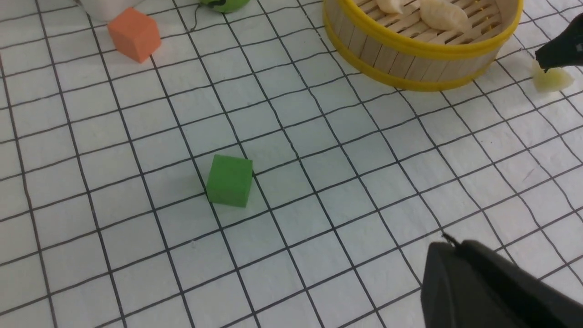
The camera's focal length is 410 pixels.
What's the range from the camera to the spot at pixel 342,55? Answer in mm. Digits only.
494

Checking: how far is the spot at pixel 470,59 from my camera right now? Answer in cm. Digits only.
43.5

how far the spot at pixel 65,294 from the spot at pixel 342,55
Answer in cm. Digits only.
37.6

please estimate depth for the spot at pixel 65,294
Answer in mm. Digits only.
338

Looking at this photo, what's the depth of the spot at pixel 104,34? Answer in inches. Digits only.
18.5

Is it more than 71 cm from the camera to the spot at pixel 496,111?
No.

